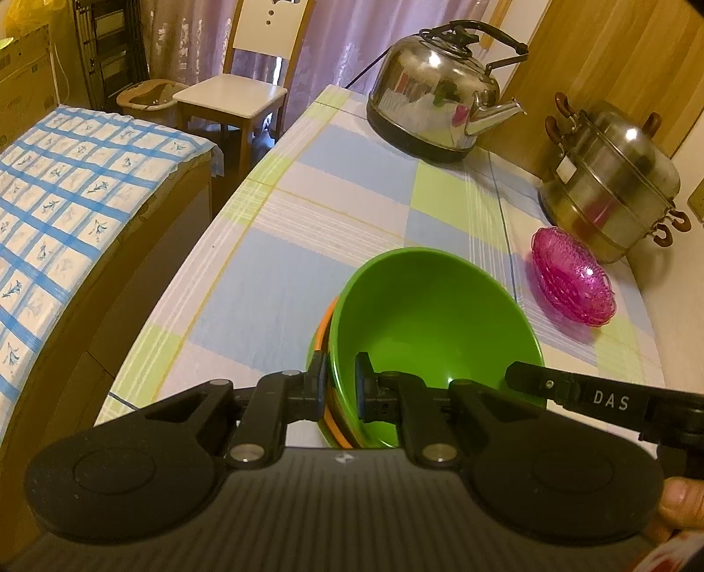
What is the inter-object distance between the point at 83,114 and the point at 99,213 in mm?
634

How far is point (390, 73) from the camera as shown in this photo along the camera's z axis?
19.06 inches

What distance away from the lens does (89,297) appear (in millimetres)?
557

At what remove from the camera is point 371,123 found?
0.564 metres

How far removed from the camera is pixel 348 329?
0.190 meters

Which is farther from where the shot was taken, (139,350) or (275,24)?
(275,24)

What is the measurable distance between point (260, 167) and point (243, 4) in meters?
1.340

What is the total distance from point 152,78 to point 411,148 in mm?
1905

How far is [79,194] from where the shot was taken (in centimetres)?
62.4

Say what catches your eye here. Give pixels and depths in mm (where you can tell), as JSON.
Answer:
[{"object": "orange bowl", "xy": [321, 343]}, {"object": "table", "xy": [264, 273], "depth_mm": 321}]

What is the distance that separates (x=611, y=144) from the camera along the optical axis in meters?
0.390

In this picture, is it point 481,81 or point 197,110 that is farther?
point 197,110

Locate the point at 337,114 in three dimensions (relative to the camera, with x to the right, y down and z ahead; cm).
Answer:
(-1.1, -30.9, 56.5)

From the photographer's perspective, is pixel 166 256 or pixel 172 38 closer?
pixel 166 256

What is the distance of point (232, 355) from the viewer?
0.263 metres

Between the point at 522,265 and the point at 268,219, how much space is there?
375mm

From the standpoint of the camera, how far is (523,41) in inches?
19.37

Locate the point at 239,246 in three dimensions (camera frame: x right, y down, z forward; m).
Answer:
(-0.109, -0.034, 0.331)
